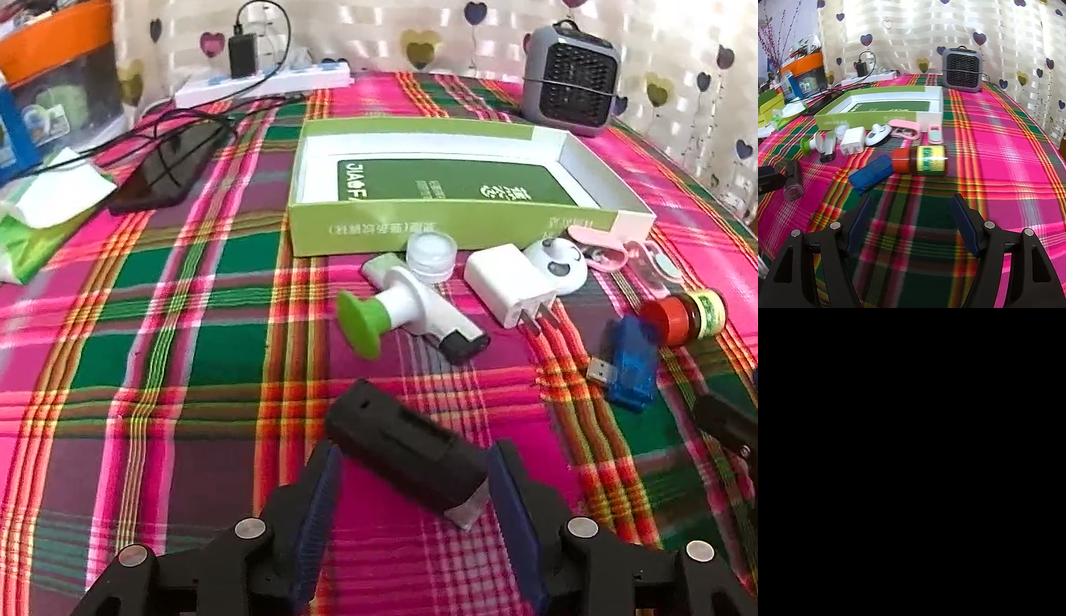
Input: Is the spot at [718, 276] nearer to the camera than the spot at [271, 531], or the other way round?
Output: the spot at [271, 531]
Input: How far does the spot at [229, 341] lie from the point of view of this shot? (in m)
Output: 0.188 m
Input: Out of the spot at [305, 234] and the spot at [282, 187], which one is the farther away?
Output: the spot at [282, 187]
Input: Let me check the distance from the spot at [305, 234] to the spot at [282, 187]. (in m)
Output: 0.096 m
Input: Tell me the distance between the camera and the spot at [124, 351]. (in m)
Output: 0.183 m
Input: need distance the spot at [124, 351] to the spot at [718, 276]
(in m)
Output: 0.408 m
Input: Give me the depth of the spot at [244, 297]. (in m)
Output: 0.210 m
Input: How far apart are the spot at [244, 297] and the spot at [271, 531] in real space, point to point? (in m)
Output: 0.155 m
